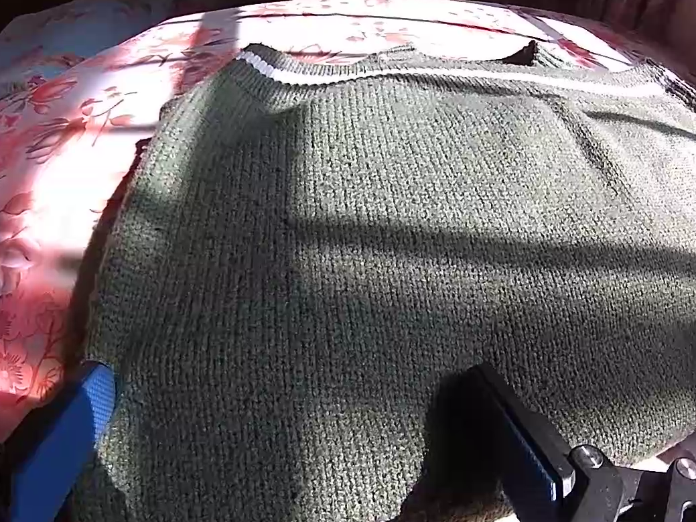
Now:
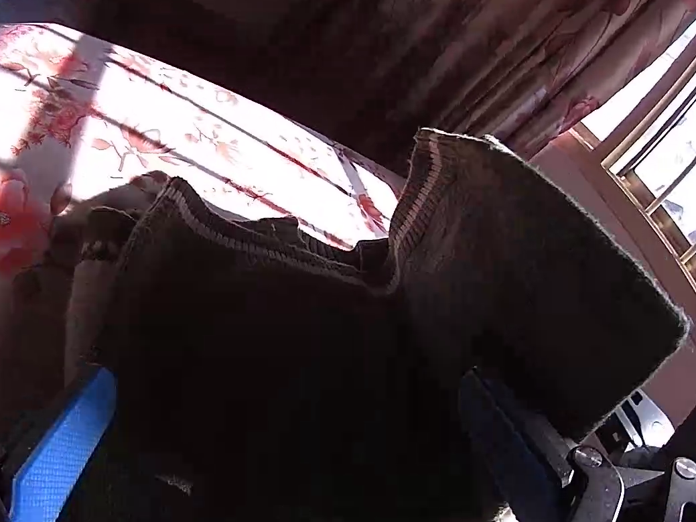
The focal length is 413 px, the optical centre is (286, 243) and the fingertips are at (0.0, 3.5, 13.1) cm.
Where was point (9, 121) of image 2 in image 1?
[152, 95]
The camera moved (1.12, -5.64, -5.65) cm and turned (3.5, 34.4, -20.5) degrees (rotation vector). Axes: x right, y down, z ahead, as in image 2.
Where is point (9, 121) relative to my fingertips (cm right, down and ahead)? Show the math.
Same point in image 1: (152, 95)
Lens distortion: significant, but it mostly cancels in the depth
Without the rotation = (152, 95) rotated by (-3.5, -34.4, 20.5) degrees = (-123, -46)
Disparity in y = -46 - 121 = -167 px
Pixels from centre = -46 - 243 = -289 px
Depth = (focal length * move down - pixels from centre * move ahead) / disparity = (413 * (-5.64) - (-289) * (-5.65)) / (-167) = (-2329.32 - 1632.85) / (-167) = -3962.17 / (-167) = 23.7 cm
Right of the camera ≈ -19.7 cm
Down from the camera ≈ -8.7 cm
Offset = (right, down, depth) - fingertips = (-19.7, -8.7, 23.7) - (0.0, 3.5, 13.1) = (-19.7, -12.2, 10.6) cm
Is that point where the fingertips would close? no
